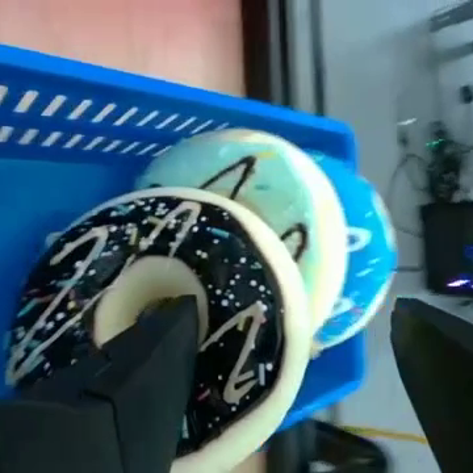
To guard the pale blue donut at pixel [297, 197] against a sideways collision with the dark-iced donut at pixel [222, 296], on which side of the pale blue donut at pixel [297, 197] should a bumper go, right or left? left
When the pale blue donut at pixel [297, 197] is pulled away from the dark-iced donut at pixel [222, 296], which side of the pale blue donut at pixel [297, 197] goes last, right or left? left
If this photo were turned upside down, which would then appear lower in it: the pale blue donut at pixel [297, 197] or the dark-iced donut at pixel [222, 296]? the pale blue donut
